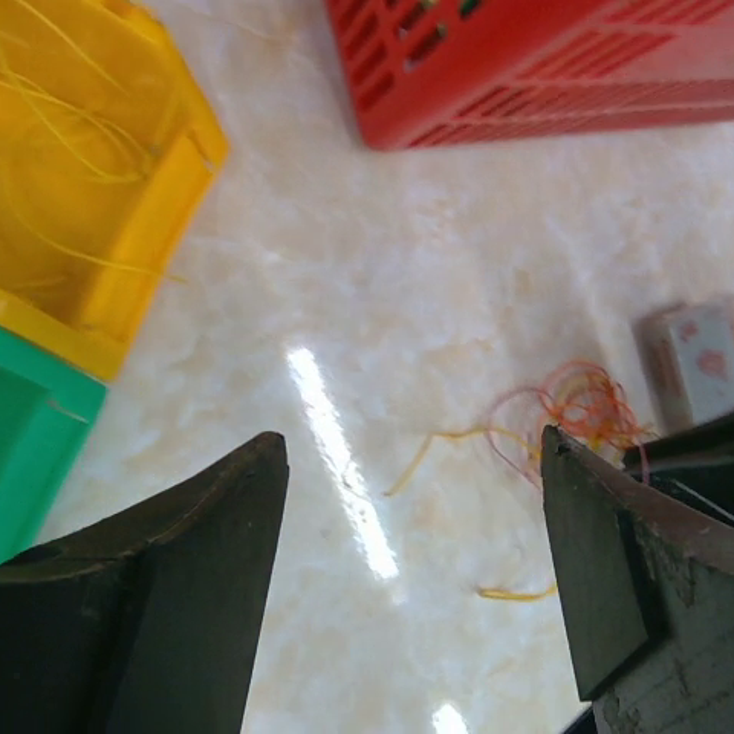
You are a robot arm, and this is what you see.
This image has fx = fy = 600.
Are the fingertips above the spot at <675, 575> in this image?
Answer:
yes
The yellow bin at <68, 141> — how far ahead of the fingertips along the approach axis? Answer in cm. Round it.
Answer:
16 centimetres
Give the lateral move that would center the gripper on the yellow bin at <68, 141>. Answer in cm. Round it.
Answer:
left 15 centimetres
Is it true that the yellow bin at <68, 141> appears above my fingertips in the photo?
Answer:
yes
